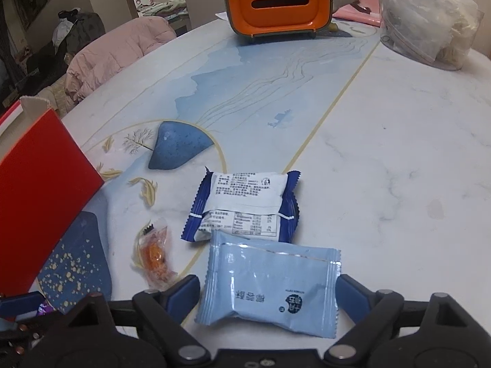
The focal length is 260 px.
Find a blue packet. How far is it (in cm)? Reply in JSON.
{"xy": [282, 285], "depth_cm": 14.9}
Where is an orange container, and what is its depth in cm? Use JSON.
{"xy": [257, 9], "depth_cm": 33.1}
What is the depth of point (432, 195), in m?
0.189
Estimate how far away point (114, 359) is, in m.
0.047
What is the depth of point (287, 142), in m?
0.235
